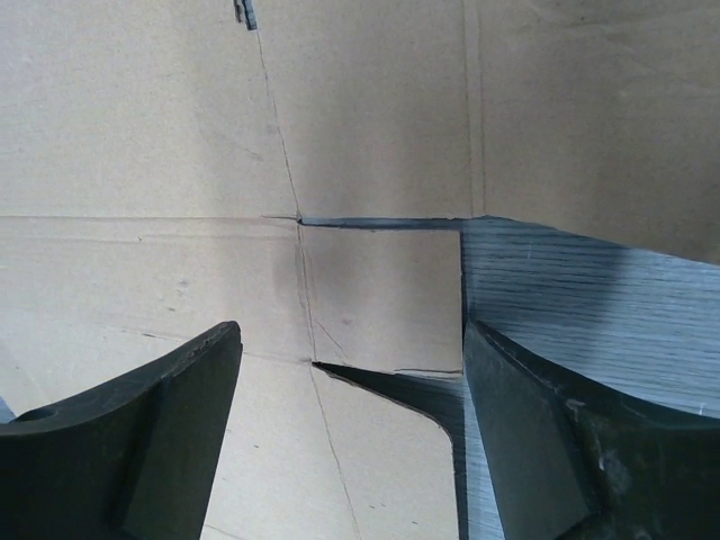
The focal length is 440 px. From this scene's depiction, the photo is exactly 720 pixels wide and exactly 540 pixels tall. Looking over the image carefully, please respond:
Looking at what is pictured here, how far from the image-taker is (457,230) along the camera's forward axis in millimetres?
133

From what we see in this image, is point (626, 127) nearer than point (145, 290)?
Yes

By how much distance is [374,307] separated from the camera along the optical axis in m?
0.160

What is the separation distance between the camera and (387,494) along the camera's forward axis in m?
0.209

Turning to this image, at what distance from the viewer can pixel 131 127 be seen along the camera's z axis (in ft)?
0.553

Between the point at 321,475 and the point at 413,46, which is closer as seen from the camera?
the point at 413,46

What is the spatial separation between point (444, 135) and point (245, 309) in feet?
0.368

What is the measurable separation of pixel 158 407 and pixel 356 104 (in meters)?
0.095

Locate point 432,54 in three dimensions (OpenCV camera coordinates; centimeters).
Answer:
(2.0, -5.7, 11.3)

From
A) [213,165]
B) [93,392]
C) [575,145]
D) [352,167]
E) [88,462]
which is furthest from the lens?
[213,165]

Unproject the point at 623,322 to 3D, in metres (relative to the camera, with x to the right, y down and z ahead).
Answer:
(0.077, 0.013, 0.125)

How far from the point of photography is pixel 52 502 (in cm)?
6.1

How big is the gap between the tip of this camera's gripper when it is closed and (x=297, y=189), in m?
0.050

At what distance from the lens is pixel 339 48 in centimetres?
12.2

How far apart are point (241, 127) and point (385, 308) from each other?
79 mm

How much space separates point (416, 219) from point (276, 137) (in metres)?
0.053

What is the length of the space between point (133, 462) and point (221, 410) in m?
0.049

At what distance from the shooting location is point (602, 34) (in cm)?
9.7

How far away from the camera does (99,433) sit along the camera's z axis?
0.227ft

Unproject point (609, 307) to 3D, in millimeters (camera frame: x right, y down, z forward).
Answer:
(72, 9, 124)

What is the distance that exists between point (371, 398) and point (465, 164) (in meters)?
0.104

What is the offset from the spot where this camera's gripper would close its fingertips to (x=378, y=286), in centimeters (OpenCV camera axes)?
(1.1, -1.4, 0.5)

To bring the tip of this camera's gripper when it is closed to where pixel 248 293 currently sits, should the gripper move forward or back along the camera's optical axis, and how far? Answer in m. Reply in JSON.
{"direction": "forward", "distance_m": 0.035}

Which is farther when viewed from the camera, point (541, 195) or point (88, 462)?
point (541, 195)

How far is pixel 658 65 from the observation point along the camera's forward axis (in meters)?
0.096

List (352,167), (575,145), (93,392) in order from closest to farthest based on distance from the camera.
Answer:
(93,392) → (575,145) → (352,167)

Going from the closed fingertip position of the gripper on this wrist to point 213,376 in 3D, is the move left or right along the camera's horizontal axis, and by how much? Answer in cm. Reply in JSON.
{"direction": "left", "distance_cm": 3.7}
